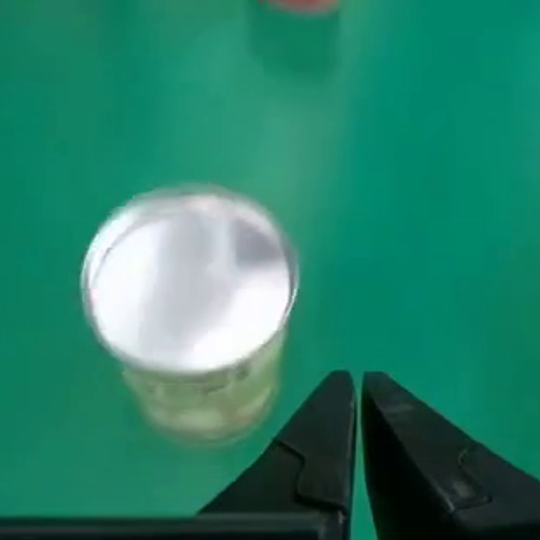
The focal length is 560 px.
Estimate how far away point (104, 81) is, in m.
0.335
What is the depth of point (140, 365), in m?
0.163
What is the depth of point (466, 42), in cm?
38.8
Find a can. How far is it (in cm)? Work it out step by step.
Position in the image: (190, 269)
Edge pixels: (82, 288), (284, 328)
Apparent span = √((284 - 82)² + (328 - 288)²) = 206 px
Real span ≈ 6.3 cm
Distance from the camera = focal length · real span / apparent span = 560 · 6.3 / 206 = 17.1 cm
